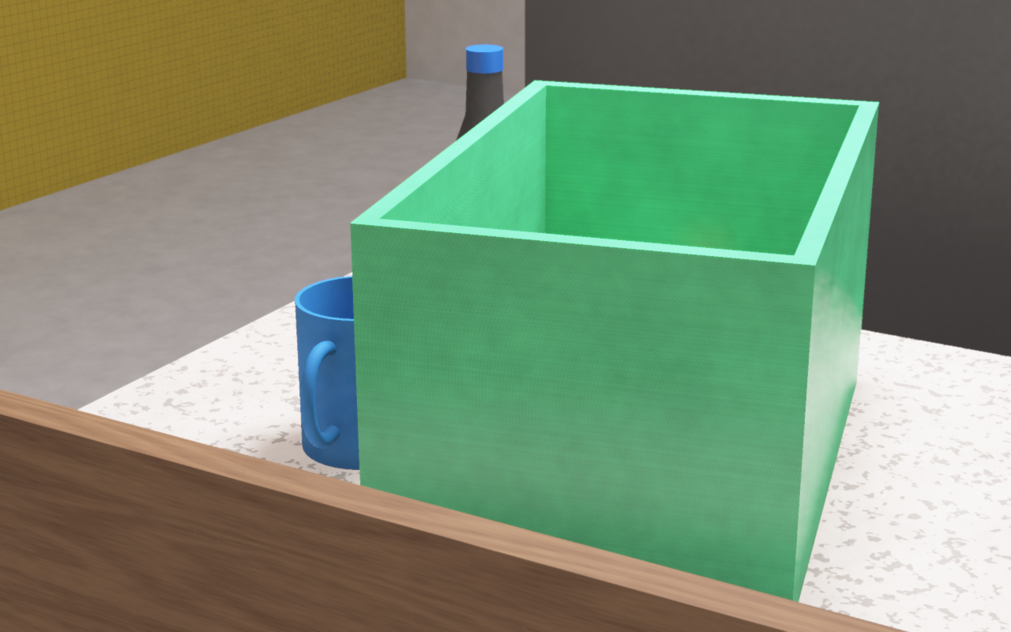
In the real scene, the spot at (580, 227) and the spot at (734, 237) are separated by 0.12 m, point to point.
In the real scene, the spot at (821, 110) and the spot at (658, 160) are separated by 0.13 m, point to point.
In the real scene, the spot at (242, 157) and the spot at (1004, 252) are separated by 3.15 m, point to point.
Of the spot at (242, 157) and the spot at (734, 237), the more remote from the camera is the spot at (242, 157).
